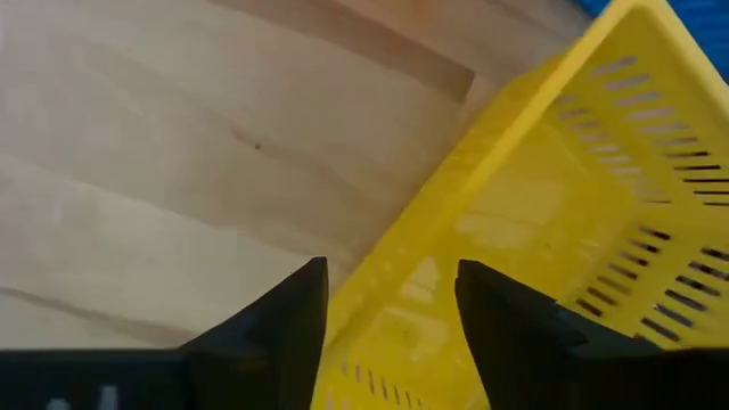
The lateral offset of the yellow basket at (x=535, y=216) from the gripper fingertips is 6.5 centimeters right.
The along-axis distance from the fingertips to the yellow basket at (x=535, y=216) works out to 5.3 centimeters.
